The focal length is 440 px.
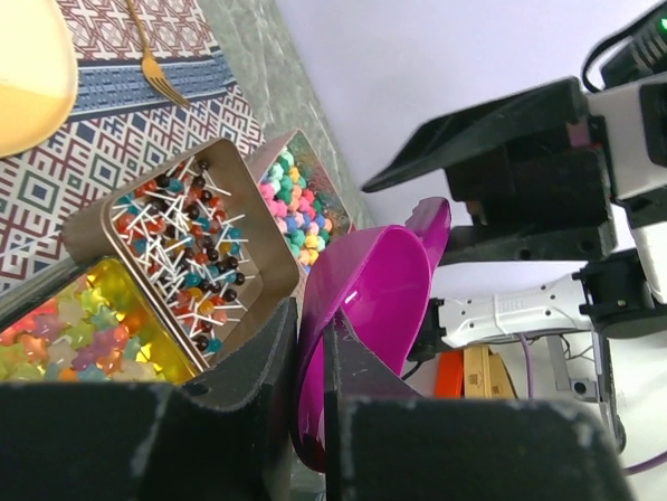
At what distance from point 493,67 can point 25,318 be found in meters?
0.728

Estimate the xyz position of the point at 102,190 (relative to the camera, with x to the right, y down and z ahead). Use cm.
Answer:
(-19.8, -5.1, 37.2)

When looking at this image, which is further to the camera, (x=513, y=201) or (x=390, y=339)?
(x=513, y=201)

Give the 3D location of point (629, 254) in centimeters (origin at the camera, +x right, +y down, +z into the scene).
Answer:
(36.8, 0.5, 54.0)

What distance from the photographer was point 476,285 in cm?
96.4

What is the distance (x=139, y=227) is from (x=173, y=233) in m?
0.035

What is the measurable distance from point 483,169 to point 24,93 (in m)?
0.337

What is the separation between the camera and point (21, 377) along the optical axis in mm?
279

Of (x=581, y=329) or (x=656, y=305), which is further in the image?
(x=581, y=329)

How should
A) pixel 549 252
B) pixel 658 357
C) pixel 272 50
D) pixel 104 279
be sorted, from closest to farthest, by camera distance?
pixel 549 252 < pixel 104 279 < pixel 272 50 < pixel 658 357

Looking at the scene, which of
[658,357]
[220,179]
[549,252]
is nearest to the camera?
[549,252]

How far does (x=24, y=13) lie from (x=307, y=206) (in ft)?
1.250

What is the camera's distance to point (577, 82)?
0.713 feet

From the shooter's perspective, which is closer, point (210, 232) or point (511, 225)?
point (511, 225)

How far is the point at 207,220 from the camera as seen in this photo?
1.505ft

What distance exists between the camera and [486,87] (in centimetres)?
74.3

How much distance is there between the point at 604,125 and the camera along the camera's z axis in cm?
23.2

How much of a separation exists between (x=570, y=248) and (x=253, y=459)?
24.7 cm

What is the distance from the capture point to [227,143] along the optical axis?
449 mm

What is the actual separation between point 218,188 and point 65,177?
163mm

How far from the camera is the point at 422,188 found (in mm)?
878

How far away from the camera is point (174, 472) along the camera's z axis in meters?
0.032

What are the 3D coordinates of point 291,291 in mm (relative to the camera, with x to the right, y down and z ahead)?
(-49, 47, 504)
